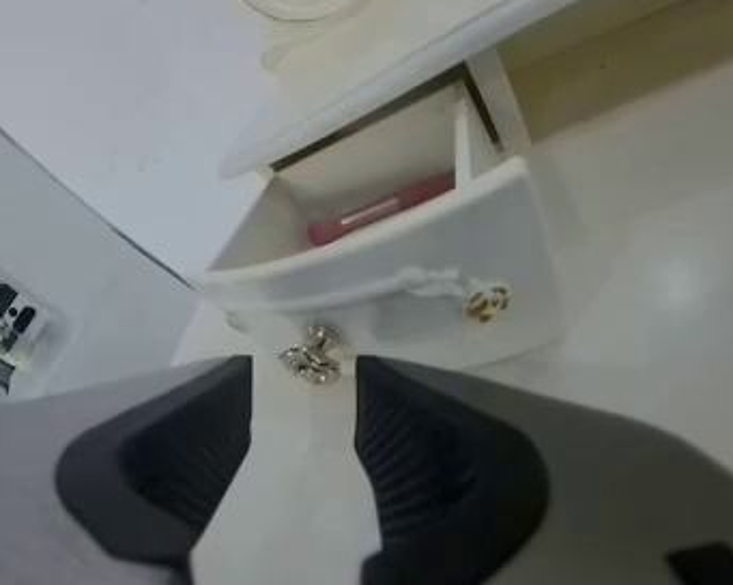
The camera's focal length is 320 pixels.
How far away does point (579, 100) sit from the point where this was shot? (Unit: centimeters) -> 17.4 cm
how far away is point (106, 22) from the camera in this shot
(Unit: centimeters) -> 19.7 cm
What distance is point (211, 44) from the camera at? (Unit: centimeters) -> 22.6 cm
Find the distance between point (355, 112) and the camera. (Unit: centimeters) -> 12.2 cm
